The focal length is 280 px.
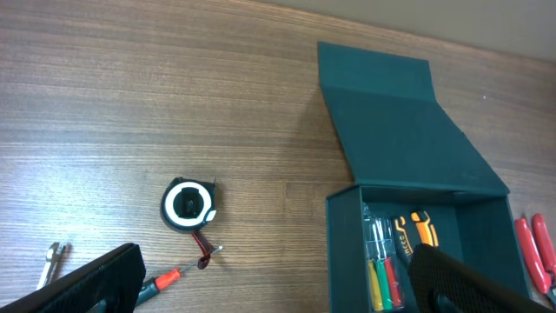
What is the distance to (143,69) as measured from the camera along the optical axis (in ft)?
1.171

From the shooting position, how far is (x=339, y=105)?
0.393 metres

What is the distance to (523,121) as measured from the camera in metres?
0.489

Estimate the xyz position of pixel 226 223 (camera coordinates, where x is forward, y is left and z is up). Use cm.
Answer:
(32.4, 6.0, -7.5)

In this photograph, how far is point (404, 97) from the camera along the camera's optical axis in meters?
0.442

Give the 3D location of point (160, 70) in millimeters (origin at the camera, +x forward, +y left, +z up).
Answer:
(362, 152, 112)

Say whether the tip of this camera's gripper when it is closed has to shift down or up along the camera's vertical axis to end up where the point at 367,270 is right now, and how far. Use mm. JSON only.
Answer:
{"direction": "down", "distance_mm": 77}

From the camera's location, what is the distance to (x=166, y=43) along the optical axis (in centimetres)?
37.6

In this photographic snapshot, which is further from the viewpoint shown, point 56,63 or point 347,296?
point 56,63

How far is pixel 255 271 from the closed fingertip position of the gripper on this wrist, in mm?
240

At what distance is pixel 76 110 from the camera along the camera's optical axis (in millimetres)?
323

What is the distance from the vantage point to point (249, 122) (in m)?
0.369

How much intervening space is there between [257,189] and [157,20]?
0.269 m

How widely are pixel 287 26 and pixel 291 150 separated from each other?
0.202 m

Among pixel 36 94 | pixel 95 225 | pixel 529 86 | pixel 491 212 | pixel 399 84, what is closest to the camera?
pixel 95 225

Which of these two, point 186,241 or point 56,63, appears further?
point 56,63

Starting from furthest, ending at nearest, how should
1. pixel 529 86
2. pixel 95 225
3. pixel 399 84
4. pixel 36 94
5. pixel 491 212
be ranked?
pixel 529 86, pixel 399 84, pixel 491 212, pixel 36 94, pixel 95 225

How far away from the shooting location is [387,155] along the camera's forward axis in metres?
0.333

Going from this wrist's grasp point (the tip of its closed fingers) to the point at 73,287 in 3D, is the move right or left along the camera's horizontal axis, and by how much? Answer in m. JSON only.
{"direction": "left", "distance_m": 0.047}

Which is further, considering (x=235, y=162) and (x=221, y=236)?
(x=235, y=162)

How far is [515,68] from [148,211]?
0.671 meters

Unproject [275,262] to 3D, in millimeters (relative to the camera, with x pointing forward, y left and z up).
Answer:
(323, 3, -120)

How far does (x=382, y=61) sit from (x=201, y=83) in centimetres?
28.9

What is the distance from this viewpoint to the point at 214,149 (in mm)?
347

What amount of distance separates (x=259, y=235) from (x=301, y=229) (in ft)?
0.173

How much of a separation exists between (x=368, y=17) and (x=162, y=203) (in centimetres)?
42.7

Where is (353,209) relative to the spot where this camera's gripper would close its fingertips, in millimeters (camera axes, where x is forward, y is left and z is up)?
(209, -82, -23)
